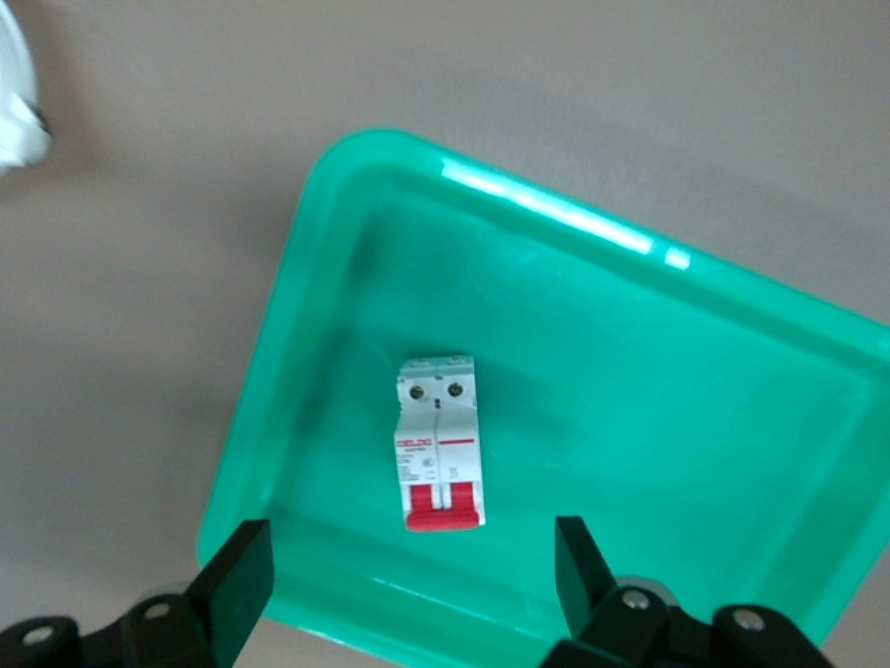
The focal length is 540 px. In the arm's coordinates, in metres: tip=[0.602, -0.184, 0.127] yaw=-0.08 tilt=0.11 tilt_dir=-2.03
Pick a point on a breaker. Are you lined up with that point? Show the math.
Breaker: at (441, 444)
Going straight down, the gripper lands at: (427, 442)
Offset right in the image ≈ 0.006 m
Offset up in the image ≈ -0.002 m
Image right, in the arm's axes = (cos(yaw), sin(yaw)) = (cos(-0.08), sin(-0.08)) = (0.997, -0.080)
Image up, in the arm's axes = (-sin(yaw), cos(yaw)) = (0.080, 0.997)
Move = offset right × image right + offset up × image up = 0.006 × (0.997, -0.080) + (-0.002) × (0.080, 0.997) = (0.006, -0.002) m
New position = tip + move = (0.602, -0.184) + (0.006, -0.002) = (0.608, -0.186) m
Length of the move = √(0.006² + (-0.002)²) = 0.006 m
Lined up (within 0.02 m)? 0.006 < 0.02, so yes
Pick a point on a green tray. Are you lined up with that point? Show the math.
Green tray: at (668, 419)
Going straight down, the gripper lands at: (427, 442)
Offset right in the image ≈ 0.127 m
Offset up in the image ≈ -0.014 m, after correcting for the viewing angle (in raw pixels, the point is above the landing spot)
Image right, in the arm's axes = (cos(yaw), sin(yaw)) = (cos(-0.08), sin(-0.08)) = (0.997, -0.080)
Image up, in the arm's axes = (-sin(yaw), cos(yaw)) = (0.080, 0.997)
Move = offset right × image right + offset up × image up = 0.127 × (0.997, -0.080) + (-0.014) × (0.080, 0.997) = (0.125, -0.024) m
New position = tip + move = (0.602, -0.184) + (0.125, -0.024) = (0.727, -0.208) m
Length of the move = √(0.125² + (-0.024)²) = 0.127 m
Lined up (within 0.02 m)? 0.127 ≥ 0.02, so no
